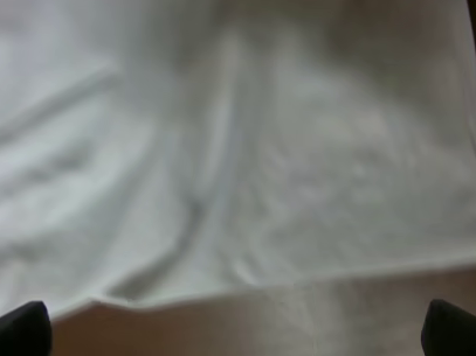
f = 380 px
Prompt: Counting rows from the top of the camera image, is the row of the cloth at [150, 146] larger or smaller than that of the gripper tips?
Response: smaller

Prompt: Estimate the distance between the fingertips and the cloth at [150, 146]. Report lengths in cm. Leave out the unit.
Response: 10.8

